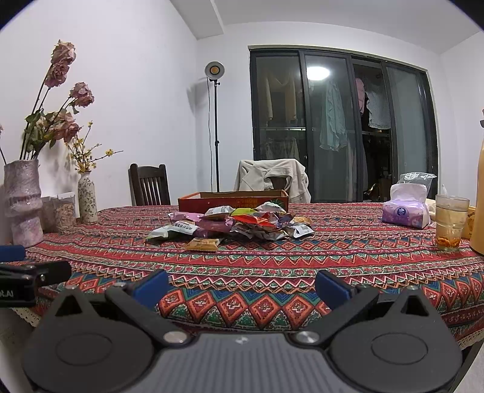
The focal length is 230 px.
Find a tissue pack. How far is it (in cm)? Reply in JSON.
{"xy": [405, 209], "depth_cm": 49.2}
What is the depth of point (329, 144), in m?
2.500
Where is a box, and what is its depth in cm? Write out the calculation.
Pixel: (199, 202)
Opposite edges: (178, 202), (288, 200)
Apparent size = sqrt((288 - 178)^2 + (202 - 200)^2) = 110 px
Actual size ≈ 32.2 cm
Depth = focal length * actual size / apparent size = 230 * 32.2 / 110 = 67.3 cm
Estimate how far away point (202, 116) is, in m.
2.148
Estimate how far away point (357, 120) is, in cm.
203.7
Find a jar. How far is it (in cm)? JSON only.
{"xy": [64, 205], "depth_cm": 57.7}
